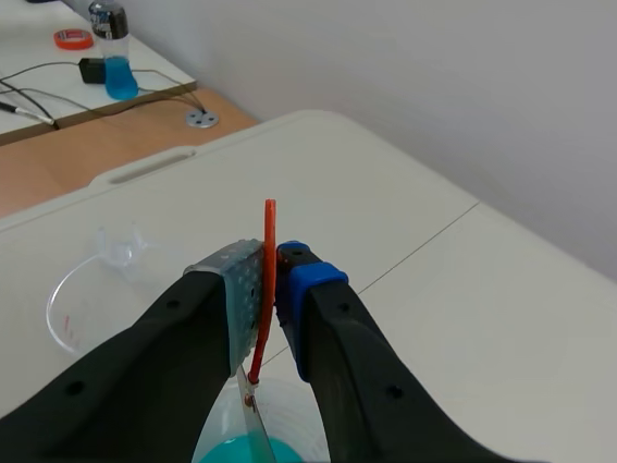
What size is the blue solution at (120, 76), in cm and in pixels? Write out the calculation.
True size ≈ 8.8 cm
Edge pixels: (120, 56), (122, 99)
Size in pixels = √((122 − 120)² + (99 − 56)²) = 43 px
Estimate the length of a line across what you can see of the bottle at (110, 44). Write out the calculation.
True size ≈ 5.8 cm
Edge pixels: (100, 46), (128, 41)
Size in pixels = √((128 − 100)² + (46 − 41)²) = 28 px
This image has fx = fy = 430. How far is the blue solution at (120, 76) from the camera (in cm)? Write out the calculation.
Distance from the camera = focal length × true size ÷ size in pixels = 430 × 8.8 ÷ 43 = 88.0 cm
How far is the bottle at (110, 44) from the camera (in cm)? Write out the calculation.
Distance from the camera = focal length × true size ÷ size in pixels = 430 × 5.8 ÷ 28 = 89.1 cm
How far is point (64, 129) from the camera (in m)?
0.861
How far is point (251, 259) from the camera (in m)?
0.115
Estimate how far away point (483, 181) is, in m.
0.643
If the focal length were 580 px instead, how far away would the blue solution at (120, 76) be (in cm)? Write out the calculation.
Distance from the camera = focal length × true size ÷ size in pixels = 580 × 8.8 ÷ 43 = 118.7 cm
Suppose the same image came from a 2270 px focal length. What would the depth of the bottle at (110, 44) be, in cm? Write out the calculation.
Distance from the camera = focal length × true size ÷ size in pixels = 2270 × 5.8 ÷ 28 = 470.2 cm
